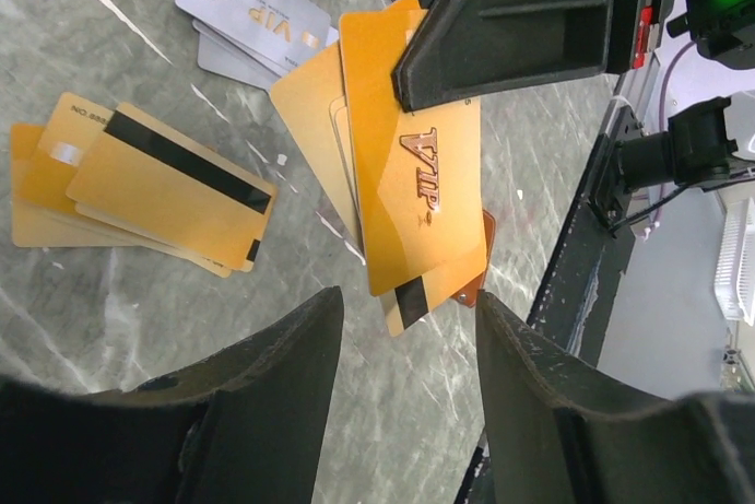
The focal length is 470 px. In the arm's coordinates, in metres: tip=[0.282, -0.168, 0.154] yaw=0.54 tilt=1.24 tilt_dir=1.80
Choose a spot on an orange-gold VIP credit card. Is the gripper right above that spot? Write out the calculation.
Orange-gold VIP credit card: at (416, 148)
Going straight down, the gripper lands at: (381, 303)
Gap right in the picture ≈ -0.006 m, after correcting for the viewing angle (in raw pixels, the point is right of the landing spot)
Gap up in the picture ≈ 0.047 m
Picture right, in the arm's axes = (cos(yaw), sin(yaw)) = (cos(0.54), sin(0.54)) = (0.858, 0.514)
Picture up, in the arm's axes = (-sin(yaw), cos(yaw)) = (-0.514, 0.858)
Move = gap right × picture right + gap up × picture up = -0.006 × (0.858, 0.514) + 0.047 × (-0.514, 0.858) = (-0.029, 0.037) m
New position = tip + move = (0.282, -0.168) + (-0.029, 0.037) = (0.253, -0.131) m
Distance to move = √((-0.029)² + 0.037²) = 0.047 m
Lined up (within 0.02 m)? 0.047 ≥ 0.02, so no
